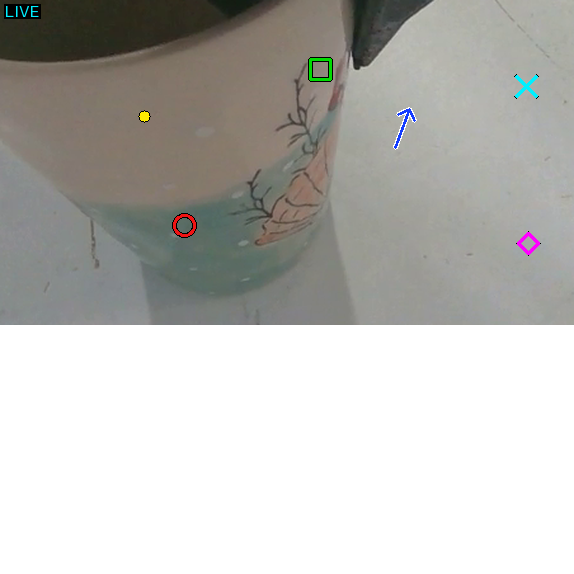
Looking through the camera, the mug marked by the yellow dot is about 9 centimetres away.
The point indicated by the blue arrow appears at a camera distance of 23 centimetres.
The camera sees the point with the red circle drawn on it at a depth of 13 centimetres.
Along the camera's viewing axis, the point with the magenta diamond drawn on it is 20 centimetres out.
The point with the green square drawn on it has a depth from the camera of 10 centimetres.
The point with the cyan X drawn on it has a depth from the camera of 23 centimetres.
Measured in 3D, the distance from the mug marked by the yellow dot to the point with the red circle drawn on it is 5 centimetres.
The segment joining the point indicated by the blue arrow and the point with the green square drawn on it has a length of 14 centimetres.
